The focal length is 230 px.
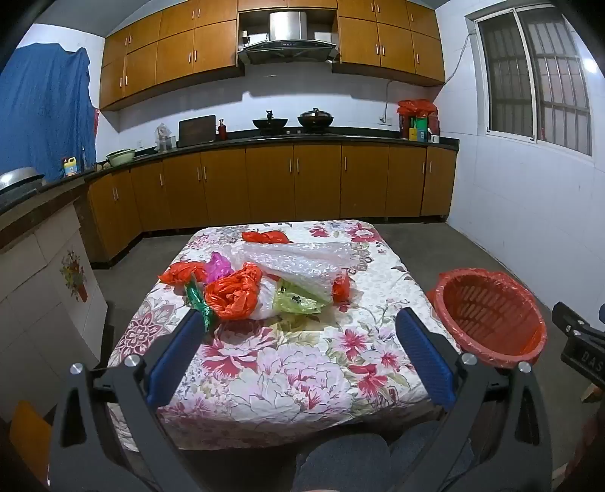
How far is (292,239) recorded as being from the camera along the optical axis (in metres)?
0.622

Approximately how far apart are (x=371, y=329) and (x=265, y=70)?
2457 millimetres

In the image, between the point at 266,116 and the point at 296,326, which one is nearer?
the point at 296,326

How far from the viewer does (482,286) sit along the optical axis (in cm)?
43.1

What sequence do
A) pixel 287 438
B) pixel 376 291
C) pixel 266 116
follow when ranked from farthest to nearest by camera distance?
pixel 266 116 > pixel 376 291 > pixel 287 438

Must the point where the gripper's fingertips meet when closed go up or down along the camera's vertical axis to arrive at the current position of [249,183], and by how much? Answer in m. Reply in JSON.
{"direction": "up", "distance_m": 0.549}

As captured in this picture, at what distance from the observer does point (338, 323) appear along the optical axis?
0.347 meters

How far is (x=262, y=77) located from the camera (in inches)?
72.70

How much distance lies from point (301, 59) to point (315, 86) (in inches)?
13.18

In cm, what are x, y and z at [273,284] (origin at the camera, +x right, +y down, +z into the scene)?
(-4.6, 6.2, 38.0)

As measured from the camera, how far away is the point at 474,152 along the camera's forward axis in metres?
1.481

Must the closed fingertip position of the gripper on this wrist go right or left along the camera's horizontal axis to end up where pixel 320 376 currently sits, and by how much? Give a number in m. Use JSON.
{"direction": "right", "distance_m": 0.025}

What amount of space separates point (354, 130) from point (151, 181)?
6.645ft

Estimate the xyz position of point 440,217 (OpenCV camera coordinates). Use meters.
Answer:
(1.449, -0.310, 2.088)

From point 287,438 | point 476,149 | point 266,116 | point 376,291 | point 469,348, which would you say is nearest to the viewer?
point 287,438

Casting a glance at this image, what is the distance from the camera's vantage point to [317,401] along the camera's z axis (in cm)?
23.2

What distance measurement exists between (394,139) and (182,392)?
204.5 centimetres

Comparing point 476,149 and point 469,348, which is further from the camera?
point 476,149

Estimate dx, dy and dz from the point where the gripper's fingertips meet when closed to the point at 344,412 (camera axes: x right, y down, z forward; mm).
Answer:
(52, 163, 93)

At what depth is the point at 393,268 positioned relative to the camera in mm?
472

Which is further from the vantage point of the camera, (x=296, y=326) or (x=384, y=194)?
(x=384, y=194)

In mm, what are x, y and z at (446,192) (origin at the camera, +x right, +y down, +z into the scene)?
(1425, -533, 1908)

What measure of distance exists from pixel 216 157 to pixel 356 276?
5.390 ft

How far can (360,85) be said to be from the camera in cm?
192.8

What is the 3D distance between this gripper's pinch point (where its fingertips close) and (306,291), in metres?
0.225

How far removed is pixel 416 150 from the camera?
1.725 metres

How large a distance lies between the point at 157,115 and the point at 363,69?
2.209 metres
